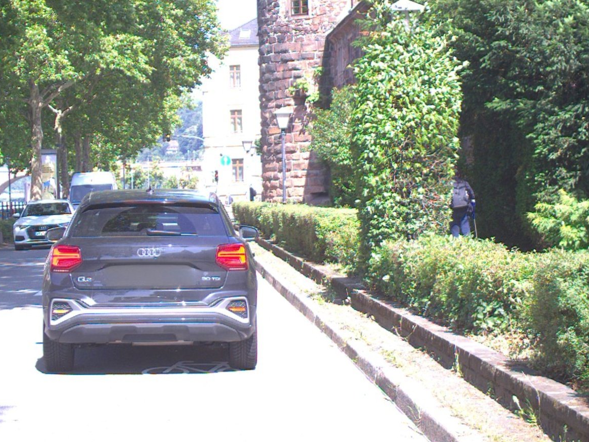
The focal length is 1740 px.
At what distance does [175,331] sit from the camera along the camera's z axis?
44.6 feet

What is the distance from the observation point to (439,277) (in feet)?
52.4

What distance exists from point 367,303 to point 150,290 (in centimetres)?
718

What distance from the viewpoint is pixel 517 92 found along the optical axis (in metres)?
30.2

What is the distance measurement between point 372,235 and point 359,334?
6.97 m

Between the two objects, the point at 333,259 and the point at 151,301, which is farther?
the point at 333,259

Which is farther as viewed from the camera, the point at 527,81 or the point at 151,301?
the point at 527,81

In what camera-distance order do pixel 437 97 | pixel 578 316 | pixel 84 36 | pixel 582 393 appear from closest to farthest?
pixel 582 393 < pixel 578 316 < pixel 437 97 < pixel 84 36

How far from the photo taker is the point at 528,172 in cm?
3251

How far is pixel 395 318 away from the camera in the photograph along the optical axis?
17564mm

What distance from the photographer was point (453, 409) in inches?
426

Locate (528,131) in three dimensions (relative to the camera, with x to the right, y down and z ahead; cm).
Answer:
(422, -159, 3152)

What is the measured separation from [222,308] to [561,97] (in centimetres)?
1740

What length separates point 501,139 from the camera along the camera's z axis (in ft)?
110

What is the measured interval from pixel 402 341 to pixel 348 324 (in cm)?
220

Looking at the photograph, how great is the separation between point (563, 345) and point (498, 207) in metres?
27.1

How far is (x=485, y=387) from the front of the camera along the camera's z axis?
38.7 feet

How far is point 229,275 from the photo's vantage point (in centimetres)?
1369

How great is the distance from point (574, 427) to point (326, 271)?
17773mm

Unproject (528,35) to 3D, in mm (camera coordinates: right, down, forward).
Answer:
(3950, -3108, 29631)

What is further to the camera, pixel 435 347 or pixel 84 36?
pixel 84 36

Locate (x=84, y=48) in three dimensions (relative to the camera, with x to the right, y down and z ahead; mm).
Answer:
(-9461, -7736, 78231)

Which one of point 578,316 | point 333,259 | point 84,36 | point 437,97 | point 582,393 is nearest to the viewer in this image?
point 582,393
